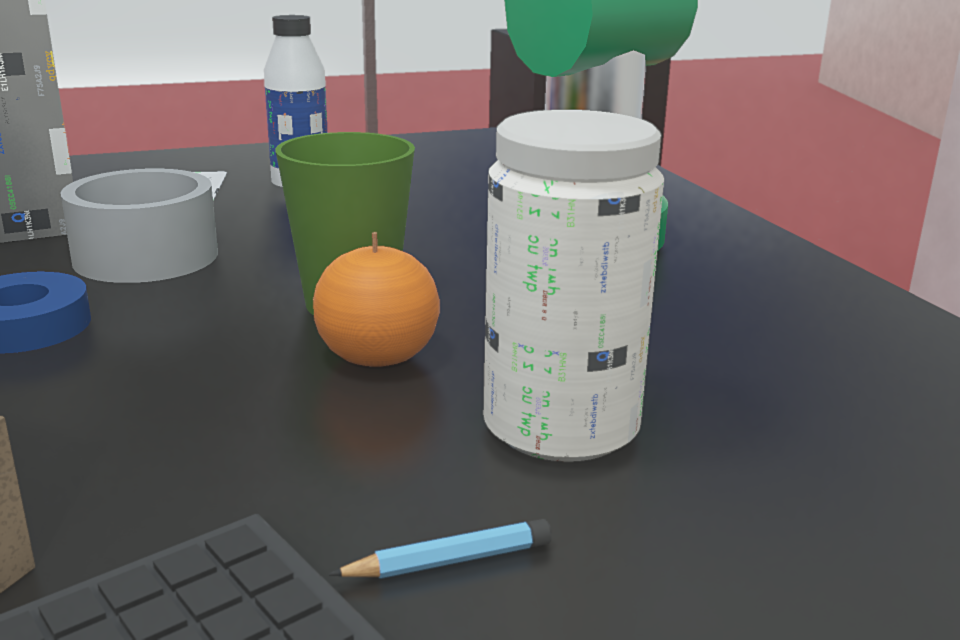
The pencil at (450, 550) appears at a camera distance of thirty-six centimetres.
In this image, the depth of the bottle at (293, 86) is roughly seventy-eight centimetres.
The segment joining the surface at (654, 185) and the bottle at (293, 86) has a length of forty-six centimetres.
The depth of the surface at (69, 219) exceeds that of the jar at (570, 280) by twenty-two centimetres.
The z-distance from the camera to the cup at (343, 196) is fifty-three centimetres.
